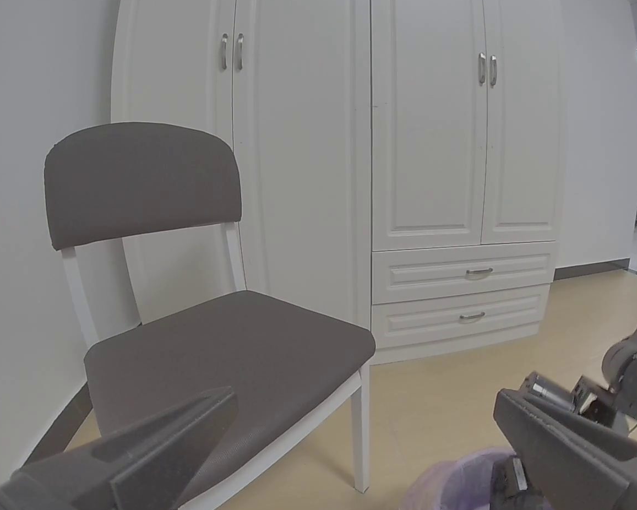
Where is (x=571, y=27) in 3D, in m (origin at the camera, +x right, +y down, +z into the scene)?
(1.531, -1.472, 1.043)

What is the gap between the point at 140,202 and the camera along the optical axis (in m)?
0.480

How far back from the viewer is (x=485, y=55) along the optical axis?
2.352 ft

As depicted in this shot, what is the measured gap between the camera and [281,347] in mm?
417

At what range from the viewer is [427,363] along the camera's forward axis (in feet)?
3.257

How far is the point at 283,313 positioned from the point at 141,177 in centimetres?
36.1

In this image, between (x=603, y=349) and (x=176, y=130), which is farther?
(x=603, y=349)

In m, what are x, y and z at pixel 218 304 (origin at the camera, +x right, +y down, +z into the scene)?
(-0.203, 0.098, 0.565)

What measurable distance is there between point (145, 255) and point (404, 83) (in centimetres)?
95.1

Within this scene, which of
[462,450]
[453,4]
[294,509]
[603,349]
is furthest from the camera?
[603,349]

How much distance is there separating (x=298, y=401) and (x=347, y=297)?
0.629 m

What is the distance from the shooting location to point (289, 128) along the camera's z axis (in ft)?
2.552

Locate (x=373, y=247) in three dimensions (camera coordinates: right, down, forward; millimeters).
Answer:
(171, -25, 883)

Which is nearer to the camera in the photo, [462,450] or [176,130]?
[176,130]

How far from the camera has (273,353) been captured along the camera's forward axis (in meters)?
0.400

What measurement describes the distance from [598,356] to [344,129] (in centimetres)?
132.6

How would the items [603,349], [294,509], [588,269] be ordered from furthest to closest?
[588,269], [603,349], [294,509]

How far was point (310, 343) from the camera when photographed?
1.388 feet

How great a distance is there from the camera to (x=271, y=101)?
0.755 meters

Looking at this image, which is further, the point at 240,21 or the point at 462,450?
the point at 240,21

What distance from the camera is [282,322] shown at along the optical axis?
490mm

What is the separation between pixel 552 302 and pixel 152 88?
81.14 inches

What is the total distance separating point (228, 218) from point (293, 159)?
0.945ft
